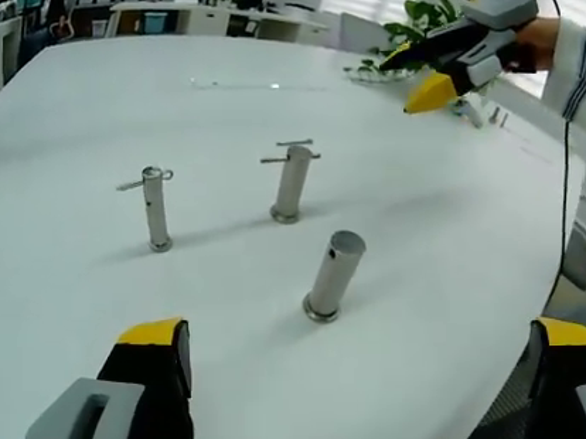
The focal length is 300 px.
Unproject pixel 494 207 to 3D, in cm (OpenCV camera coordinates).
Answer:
(29.4, -1.3, 36.8)

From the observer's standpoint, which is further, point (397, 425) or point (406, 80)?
point (406, 80)

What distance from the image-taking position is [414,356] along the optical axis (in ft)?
0.587

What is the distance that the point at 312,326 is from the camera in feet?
0.620

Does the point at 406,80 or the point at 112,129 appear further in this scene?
the point at 406,80

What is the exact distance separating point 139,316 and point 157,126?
0.261 meters

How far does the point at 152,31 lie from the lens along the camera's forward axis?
3.574 m

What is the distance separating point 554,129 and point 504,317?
7.570ft

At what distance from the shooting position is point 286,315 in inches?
7.59

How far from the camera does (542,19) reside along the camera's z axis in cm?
16.3

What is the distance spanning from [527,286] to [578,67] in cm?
23.8

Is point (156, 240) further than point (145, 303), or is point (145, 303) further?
point (156, 240)

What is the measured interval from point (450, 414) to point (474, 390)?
30 mm

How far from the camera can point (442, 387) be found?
0.160 metres

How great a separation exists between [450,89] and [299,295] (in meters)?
0.204

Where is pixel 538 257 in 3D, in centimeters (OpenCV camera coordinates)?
(31.3, 5.8, 29.2)

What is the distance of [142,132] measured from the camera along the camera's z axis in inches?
12.87

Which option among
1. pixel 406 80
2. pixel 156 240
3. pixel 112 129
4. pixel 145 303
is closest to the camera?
pixel 145 303

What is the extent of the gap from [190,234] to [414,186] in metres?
0.276

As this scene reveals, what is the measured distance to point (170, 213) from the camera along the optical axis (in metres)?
0.241

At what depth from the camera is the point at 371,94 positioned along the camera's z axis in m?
0.683

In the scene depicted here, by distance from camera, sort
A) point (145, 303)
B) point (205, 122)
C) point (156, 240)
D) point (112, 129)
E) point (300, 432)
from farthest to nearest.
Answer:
point (205, 122) → point (112, 129) → point (156, 240) → point (145, 303) → point (300, 432)

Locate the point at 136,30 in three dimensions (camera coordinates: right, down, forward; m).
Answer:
(-2.588, -2.726, 3.473)
